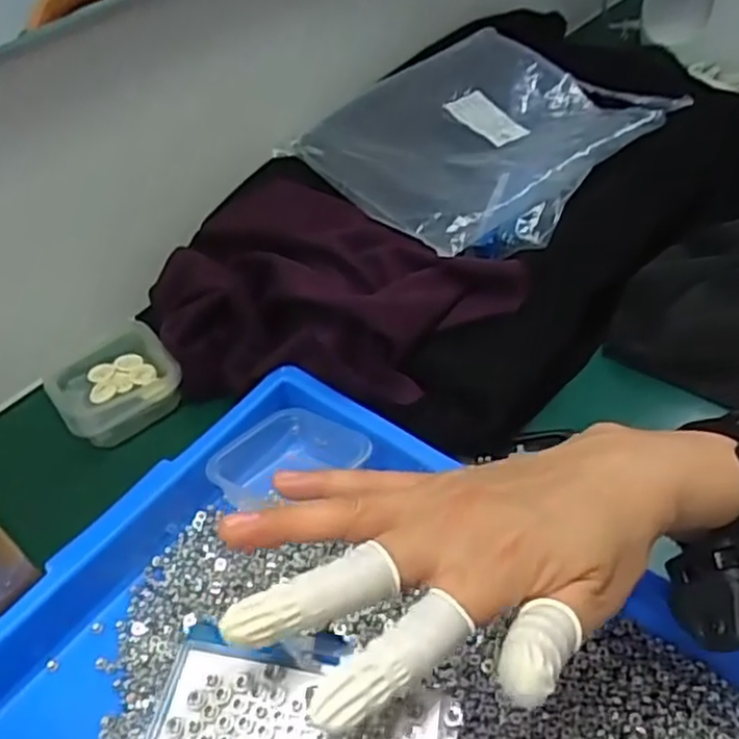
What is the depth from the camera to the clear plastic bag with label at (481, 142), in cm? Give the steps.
Edges: (275, 155), (690, 97)
True size across the view: about 34.4 cm
Size in pixels = sqrt((690 - 275)^2 + (155 - 97)^2) = 419 px
Focal length: about 740 px
Depth = focal length * true size / size in pixels = 740 * 34.4 / 419 = 60.8 cm
